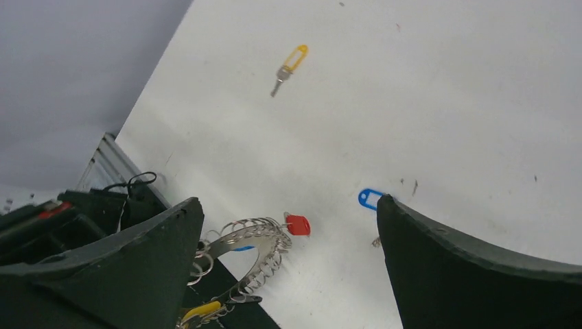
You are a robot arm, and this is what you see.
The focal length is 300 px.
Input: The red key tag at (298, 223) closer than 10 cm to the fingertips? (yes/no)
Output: No.
